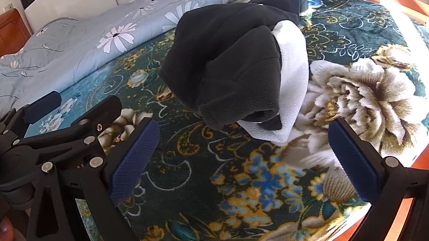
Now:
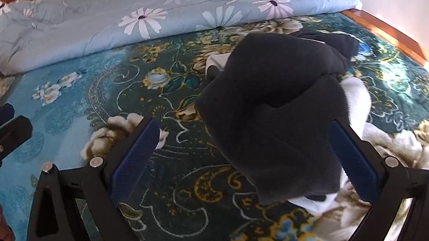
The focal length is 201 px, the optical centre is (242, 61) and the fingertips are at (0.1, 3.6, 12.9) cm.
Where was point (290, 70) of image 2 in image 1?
[224, 28]
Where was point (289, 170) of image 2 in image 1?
[225, 97]
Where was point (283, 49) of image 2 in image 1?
[215, 14]
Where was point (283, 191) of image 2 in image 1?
[222, 114]
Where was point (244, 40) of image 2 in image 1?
[183, 18]
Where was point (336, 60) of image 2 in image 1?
[274, 15]
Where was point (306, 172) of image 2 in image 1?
[237, 95]
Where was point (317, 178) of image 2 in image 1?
[248, 97]
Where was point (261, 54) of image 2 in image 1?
[197, 23]
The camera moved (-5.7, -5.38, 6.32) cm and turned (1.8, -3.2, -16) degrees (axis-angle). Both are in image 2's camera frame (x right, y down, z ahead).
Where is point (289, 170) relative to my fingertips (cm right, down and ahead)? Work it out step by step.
In image 1: (225, 97)
Lens distortion: too large to triangulate
Estimated depth: about 15.2 cm
Right of the camera: about 4.0 cm
Down from the camera: about 9.4 cm
Offset = (right, down, depth) - fingertips = (4.0, 9.4, 15.2) - (0.1, 3.6, 12.9) = (3.9, 5.8, 2.3) cm
Between the fingers? no
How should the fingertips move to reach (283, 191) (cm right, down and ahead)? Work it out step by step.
In image 1: (222, 114)
Lens distortion: too large to triangulate
Estimated depth: about 14.0 cm
Right of the camera: about 3.5 cm
Down from the camera: about 10.9 cm
Offset = (right, down, depth) - fingertips = (3.5, 10.9, 14.0) - (0.1, 3.6, 12.9) = (3.4, 7.3, 1.1) cm
Between the fingers? no
